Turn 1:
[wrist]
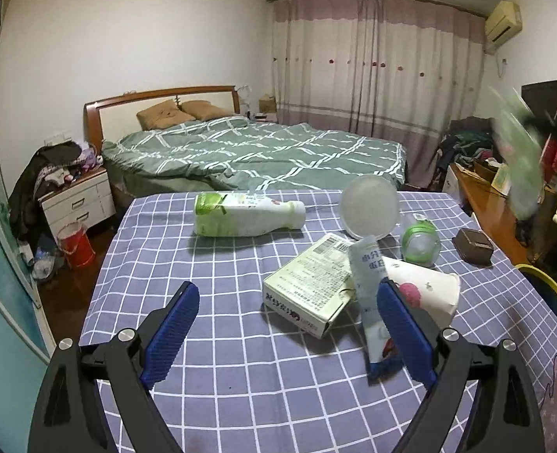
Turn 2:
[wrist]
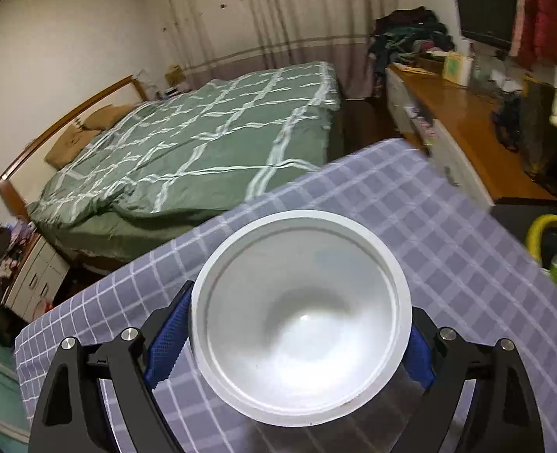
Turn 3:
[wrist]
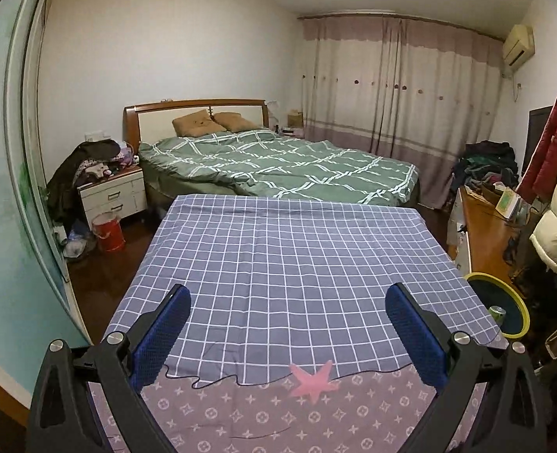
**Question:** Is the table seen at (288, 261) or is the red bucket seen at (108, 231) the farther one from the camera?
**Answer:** red bucket

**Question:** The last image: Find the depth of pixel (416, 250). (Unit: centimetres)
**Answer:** 46.6

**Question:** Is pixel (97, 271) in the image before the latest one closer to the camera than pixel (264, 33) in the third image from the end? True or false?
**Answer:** True.

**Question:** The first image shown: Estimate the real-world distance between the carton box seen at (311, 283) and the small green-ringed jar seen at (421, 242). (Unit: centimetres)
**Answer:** 16.1

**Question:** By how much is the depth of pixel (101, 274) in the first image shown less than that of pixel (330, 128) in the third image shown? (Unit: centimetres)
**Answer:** 296.3

